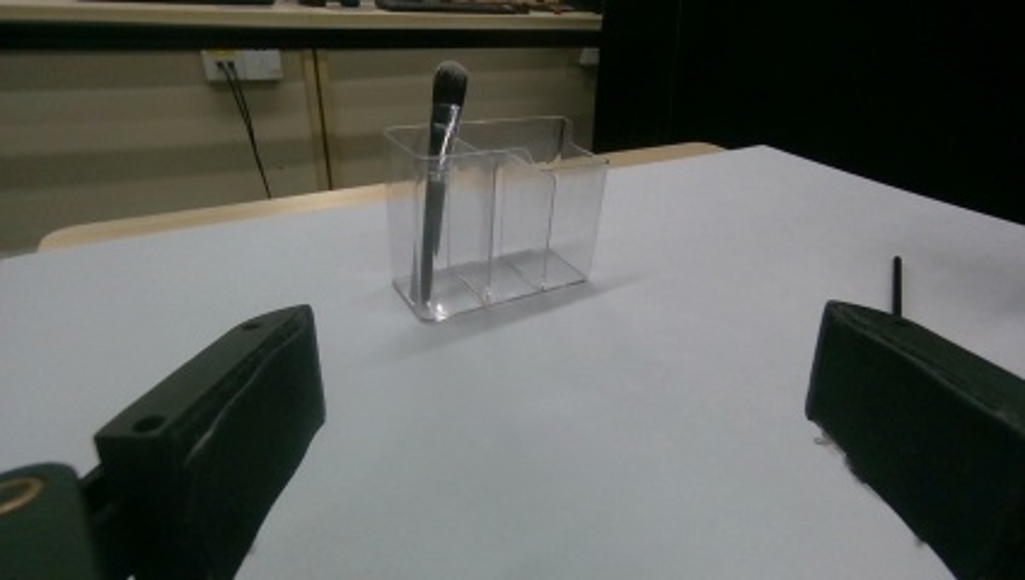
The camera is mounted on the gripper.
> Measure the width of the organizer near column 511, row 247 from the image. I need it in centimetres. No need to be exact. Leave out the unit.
13
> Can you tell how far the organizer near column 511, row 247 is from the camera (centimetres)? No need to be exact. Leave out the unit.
31
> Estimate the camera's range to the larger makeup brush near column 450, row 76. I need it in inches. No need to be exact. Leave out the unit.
12
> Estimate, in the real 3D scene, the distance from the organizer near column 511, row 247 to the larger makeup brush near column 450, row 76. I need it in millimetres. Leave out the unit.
105
